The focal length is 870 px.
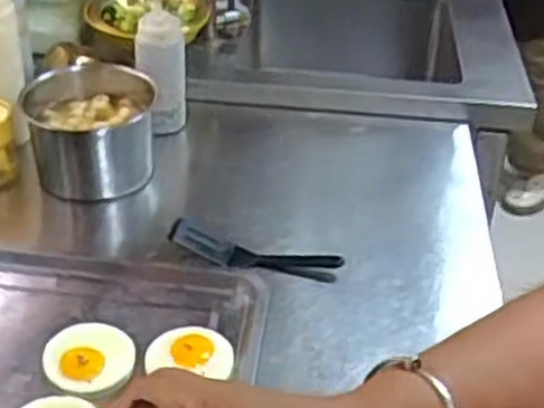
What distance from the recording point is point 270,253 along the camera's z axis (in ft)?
3.276

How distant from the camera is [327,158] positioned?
118.4 centimetres

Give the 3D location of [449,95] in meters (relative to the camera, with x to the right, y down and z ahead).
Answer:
(0.257, -0.157, 1.260)

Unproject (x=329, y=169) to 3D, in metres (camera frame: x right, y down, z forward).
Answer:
(0.077, -0.047, 1.167)

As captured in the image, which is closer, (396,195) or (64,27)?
(396,195)

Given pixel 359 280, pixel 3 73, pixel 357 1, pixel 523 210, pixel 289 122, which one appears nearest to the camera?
pixel 359 280

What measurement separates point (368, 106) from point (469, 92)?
14.5cm

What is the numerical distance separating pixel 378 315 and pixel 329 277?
0.240 feet

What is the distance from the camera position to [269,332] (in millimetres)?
889

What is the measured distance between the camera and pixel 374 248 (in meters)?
1.015

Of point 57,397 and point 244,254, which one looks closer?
point 57,397

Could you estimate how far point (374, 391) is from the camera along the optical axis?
1.082 feet

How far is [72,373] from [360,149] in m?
0.543

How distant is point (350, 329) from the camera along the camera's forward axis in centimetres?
90.6

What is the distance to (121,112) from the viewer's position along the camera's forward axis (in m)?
1.111

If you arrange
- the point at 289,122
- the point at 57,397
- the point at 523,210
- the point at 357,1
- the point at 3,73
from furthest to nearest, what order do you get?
1. the point at 523,210
2. the point at 357,1
3. the point at 289,122
4. the point at 3,73
5. the point at 57,397

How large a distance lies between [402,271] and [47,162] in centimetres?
45.1

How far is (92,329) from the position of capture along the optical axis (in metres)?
0.868

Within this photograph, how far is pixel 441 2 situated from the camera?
1.606 metres

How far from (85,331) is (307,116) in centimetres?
51.8

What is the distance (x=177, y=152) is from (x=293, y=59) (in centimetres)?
48.1

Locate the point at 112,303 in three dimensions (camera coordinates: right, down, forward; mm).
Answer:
(-168, 104, 919)

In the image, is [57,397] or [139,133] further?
[139,133]
